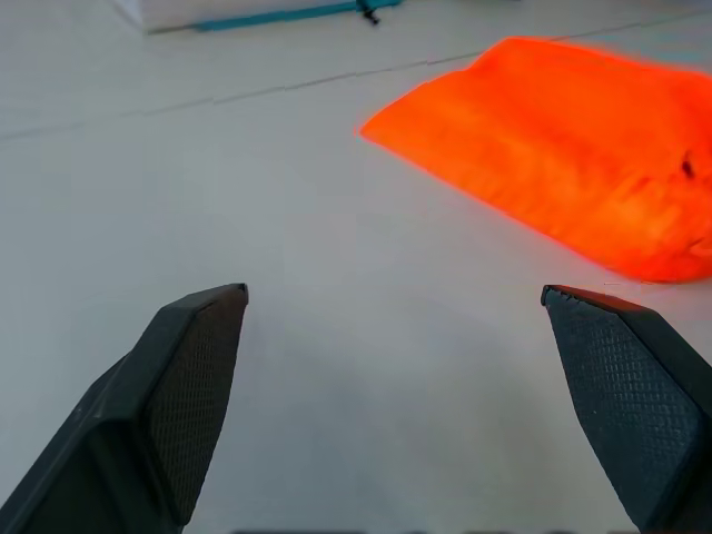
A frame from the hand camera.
Estimate the distance from the camera to pixel [605, 362]. (in centimetres) A rough figure will do.
8
Estimate the distance from the camera to pixel [362, 150]. (in centimetres) A rough figure will do.
23
Estimate the distance from the camera to pixel [151, 450]. (in centimetres) A rough figure will do.
6
Estimate the distance from the camera to pixel [507, 483]. (in centimetres) A rough figure will do.
11
Estimate the distance from the camera to pixel [521, 231]. (in centimetres) A rough figure will do.
20
Estimate the distance from the camera to pixel [526, 247]. (in centimetres) A rough figure will do.
19
What's the distance from my viewpoint to pixel [198, 463], in centimetres? A rough figure will do.
7
